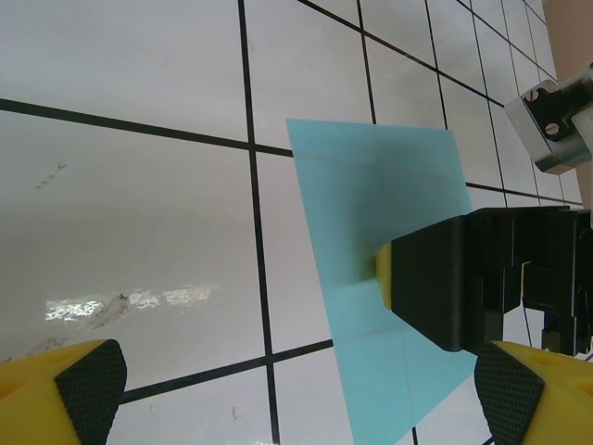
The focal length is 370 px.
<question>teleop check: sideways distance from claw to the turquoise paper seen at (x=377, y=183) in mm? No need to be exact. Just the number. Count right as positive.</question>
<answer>+51</answer>
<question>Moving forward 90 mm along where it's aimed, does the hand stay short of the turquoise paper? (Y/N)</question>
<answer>Y</answer>
